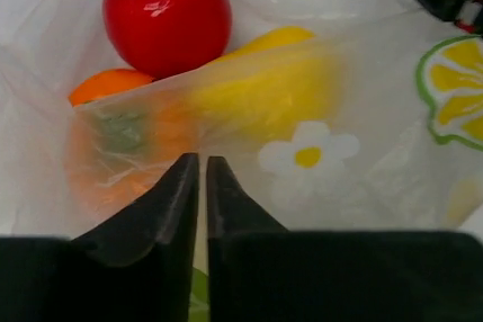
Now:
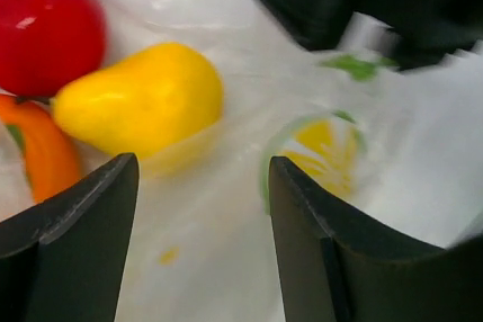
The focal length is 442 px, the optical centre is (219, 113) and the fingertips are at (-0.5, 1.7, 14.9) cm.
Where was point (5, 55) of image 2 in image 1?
[144, 38]
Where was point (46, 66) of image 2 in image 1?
[179, 50]
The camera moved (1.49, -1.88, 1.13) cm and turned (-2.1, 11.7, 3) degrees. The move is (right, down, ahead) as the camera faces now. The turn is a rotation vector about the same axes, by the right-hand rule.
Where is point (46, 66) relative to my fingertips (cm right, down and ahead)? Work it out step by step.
In image 1: (179, 50)
Lens distortion: small
Corrected for the turn = (179, 50) rotated by (2.1, -11.7, -3) degrees = (81, 35)
Disparity in x = 81 − 46 = 35 px
Pixels from centre = 81 − 219 = -138 px
Depth = (focal length × move right − pixels from centre × move ahead) ÷ disparity = (442 × 1.49 − (-138) × 1.13) ÷ 35 = (658.58 − (-155.94)) ÷ 35 = 814.52 ÷ 35 = 23.3 cm
Right of the camera = (x − centre x) × depth ÷ focal length = (46 − 219) × 23.3 ÷ 442 = -9.1 cm
Down from the camera = (y − centre y) × depth ÷ focal length = (66 − 113) × 23.3 ÷ 442 = -2.5 cm
From the fingertips = (right, down, depth) − fingertips = (-9.1, -2.5, 23.3) − (-0.5, 1.7, 14.9) = (-8.6, -4.2, 8.4) cm
Between the fingers? no
